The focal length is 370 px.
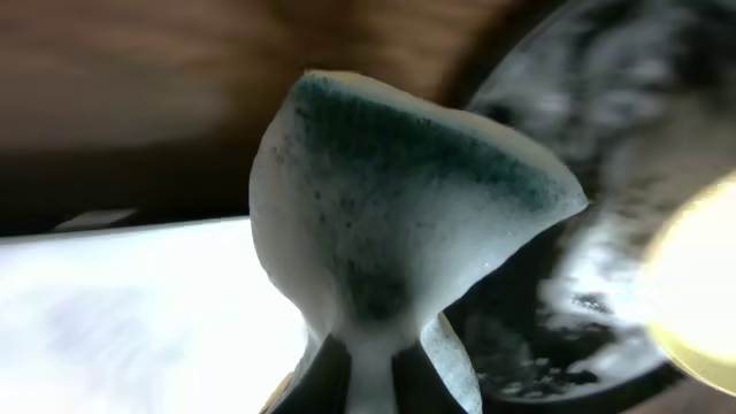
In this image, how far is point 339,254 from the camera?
84 mm

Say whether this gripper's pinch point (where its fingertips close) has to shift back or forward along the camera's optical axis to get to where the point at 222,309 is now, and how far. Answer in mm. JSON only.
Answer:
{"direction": "forward", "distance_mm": 98}

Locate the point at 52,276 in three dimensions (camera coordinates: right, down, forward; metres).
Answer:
(-0.144, 0.031, 0.167)

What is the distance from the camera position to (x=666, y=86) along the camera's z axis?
0.22 metres

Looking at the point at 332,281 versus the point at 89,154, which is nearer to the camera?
the point at 332,281

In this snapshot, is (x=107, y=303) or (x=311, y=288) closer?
(x=311, y=288)

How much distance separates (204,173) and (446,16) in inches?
5.56

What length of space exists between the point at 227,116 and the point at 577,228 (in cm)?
22.9

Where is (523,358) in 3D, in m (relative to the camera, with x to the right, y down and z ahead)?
(0.120, 0.118, 0.290)

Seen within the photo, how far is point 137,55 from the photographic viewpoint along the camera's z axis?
157 mm

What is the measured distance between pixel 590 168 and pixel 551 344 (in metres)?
0.14

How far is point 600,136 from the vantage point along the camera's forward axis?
0.743 feet

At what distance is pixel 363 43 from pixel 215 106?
0.08 m

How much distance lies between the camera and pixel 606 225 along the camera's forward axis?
0.845ft

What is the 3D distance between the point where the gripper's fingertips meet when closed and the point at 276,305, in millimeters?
114

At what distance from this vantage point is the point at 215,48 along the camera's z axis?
163 mm

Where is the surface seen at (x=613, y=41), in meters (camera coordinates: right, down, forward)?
(0.134, -0.091, 0.203)

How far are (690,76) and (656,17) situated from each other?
0.05 meters

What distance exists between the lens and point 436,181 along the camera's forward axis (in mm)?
81

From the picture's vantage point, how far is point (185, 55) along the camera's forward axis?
0.530 feet

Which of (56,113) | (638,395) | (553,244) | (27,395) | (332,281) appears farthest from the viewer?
(638,395)

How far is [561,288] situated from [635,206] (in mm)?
76

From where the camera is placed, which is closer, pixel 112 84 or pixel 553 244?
pixel 112 84

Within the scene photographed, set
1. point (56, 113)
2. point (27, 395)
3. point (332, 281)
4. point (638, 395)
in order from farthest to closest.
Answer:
point (638, 395)
point (27, 395)
point (56, 113)
point (332, 281)

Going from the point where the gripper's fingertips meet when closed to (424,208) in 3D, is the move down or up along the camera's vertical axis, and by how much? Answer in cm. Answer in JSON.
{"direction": "up", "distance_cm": 3.3}

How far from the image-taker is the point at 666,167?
0.25m

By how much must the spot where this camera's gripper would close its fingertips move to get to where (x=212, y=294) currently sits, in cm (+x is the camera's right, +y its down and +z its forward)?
(-7.9, 1.1, 9.4)
